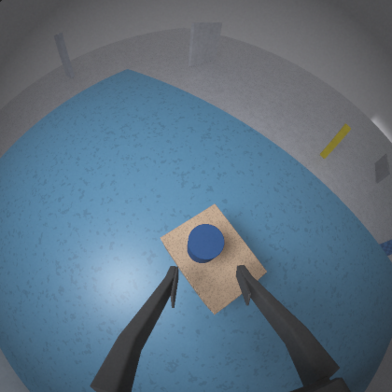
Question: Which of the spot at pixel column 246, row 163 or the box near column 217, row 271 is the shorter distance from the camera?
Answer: The box near column 217, row 271 is in front.

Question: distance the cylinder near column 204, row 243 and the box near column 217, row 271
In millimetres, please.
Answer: I'd say 47 mm.

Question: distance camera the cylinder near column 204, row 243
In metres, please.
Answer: Around 0.149 m.

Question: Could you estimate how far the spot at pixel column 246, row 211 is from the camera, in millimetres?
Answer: Depth: 287 mm.

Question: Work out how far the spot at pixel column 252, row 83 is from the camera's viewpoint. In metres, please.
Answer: 1.792 m or so.

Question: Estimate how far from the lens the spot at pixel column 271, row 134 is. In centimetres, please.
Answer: That's 133.6 cm.

